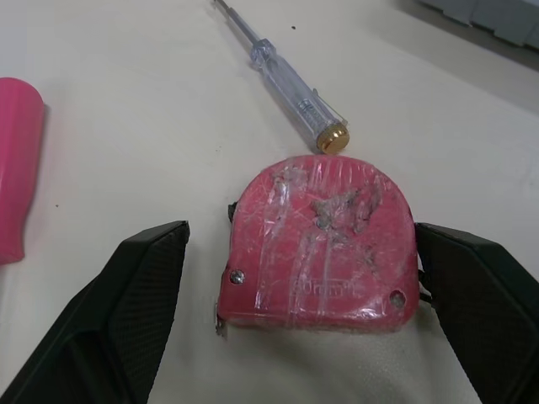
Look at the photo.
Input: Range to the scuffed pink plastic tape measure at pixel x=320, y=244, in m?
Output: Depth: 0.093 m.
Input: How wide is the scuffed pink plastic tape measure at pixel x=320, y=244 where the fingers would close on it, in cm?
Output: It's about 5.1 cm across.
